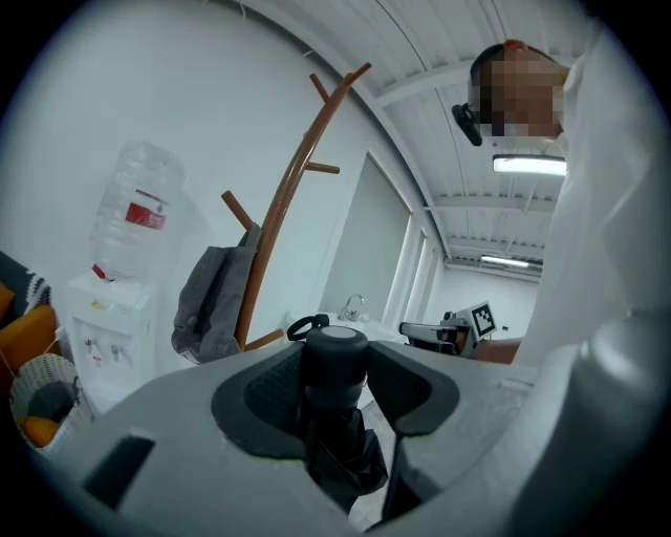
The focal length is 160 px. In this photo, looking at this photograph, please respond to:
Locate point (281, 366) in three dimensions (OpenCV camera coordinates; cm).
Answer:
(-3.2, 5.9, 8.1)

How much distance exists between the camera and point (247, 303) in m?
0.250

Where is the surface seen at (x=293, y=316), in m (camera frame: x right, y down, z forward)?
(-0.272, 0.323, 0.969)

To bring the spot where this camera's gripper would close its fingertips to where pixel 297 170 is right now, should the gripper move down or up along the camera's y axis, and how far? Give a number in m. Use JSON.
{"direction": "up", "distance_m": 0.238}

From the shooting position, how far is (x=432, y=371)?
0.203ft

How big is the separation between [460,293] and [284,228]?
527.0 cm

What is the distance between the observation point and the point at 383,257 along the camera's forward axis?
203.5 cm

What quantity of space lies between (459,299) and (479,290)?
2.219 feet

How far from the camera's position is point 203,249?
634 millimetres

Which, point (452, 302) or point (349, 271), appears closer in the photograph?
point (349, 271)

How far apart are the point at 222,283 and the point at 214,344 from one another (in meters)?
0.090

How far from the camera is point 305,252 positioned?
1.032 metres

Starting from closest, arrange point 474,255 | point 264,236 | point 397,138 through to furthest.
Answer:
point 264,236, point 397,138, point 474,255

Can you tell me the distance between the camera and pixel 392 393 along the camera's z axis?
7.6 cm

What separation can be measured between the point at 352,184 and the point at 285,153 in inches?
24.64

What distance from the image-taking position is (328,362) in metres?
0.094

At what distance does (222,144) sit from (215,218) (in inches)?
15.63

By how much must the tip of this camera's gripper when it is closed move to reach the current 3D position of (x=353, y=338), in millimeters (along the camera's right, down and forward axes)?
(4, -5, -10)

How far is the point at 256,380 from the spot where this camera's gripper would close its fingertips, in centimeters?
6.7

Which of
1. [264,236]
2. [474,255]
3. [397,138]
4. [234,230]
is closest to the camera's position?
[264,236]

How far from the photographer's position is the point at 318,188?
3.355 ft

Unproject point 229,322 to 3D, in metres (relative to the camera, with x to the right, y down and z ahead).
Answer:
(-0.148, 0.079, 0.190)

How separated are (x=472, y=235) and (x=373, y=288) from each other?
3.109 m

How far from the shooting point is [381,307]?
2.254 metres

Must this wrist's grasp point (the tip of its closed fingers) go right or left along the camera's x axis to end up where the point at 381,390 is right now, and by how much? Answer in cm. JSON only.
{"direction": "right", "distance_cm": 2.1}

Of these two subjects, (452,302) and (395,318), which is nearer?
(395,318)

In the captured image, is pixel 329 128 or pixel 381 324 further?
pixel 381 324
